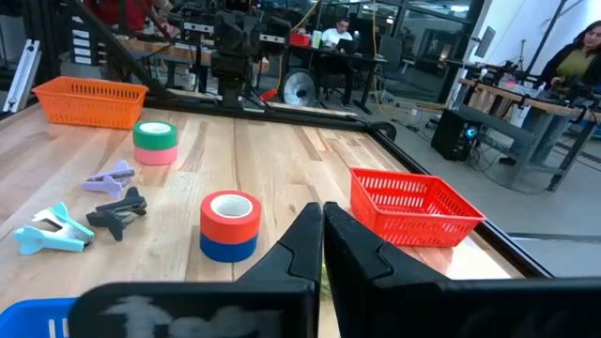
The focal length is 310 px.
Give me the position of the teal staple remover, taking the gripper's closed fingertip point as the reference, in centimetres along the camera axes (x right, y down, z forward).
(-22.5, 4.7, 17.7)
